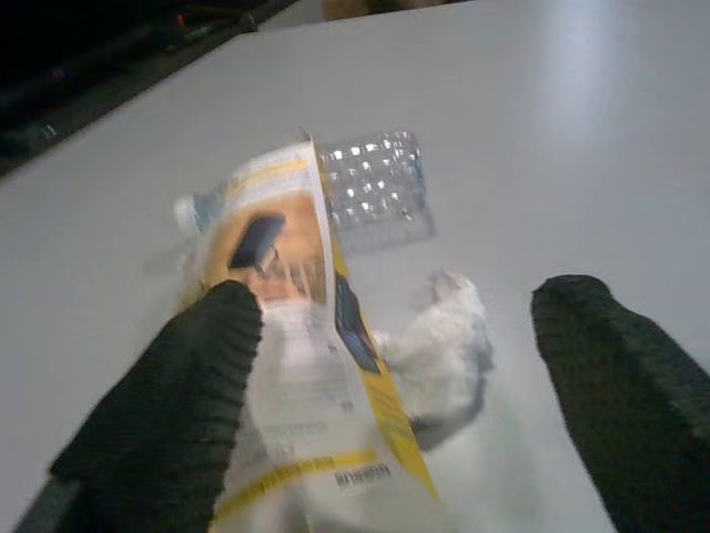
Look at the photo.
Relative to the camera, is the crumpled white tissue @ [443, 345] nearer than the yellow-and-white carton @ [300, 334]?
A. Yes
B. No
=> B. No
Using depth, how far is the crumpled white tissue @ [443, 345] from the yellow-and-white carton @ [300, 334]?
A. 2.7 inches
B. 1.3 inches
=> A. 2.7 inches
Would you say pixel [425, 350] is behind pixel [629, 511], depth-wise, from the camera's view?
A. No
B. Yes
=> B. Yes
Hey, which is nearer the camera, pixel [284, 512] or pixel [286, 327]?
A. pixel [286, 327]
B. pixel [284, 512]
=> B. pixel [284, 512]
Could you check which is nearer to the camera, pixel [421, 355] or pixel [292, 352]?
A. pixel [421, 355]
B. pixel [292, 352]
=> B. pixel [292, 352]
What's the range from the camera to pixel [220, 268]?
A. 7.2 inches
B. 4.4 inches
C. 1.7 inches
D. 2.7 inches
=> A. 7.2 inches
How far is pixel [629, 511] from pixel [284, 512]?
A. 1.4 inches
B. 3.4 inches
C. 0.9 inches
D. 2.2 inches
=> B. 3.4 inches
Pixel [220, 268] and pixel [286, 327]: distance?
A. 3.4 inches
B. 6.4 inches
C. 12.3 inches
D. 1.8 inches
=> D. 1.8 inches
